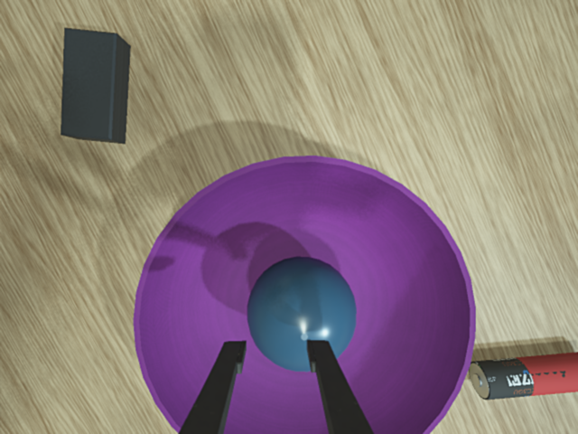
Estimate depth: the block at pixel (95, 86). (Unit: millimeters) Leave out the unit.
163
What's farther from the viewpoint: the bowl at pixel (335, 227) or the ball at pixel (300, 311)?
bowl
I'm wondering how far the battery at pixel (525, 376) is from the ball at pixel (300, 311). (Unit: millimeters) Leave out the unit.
149
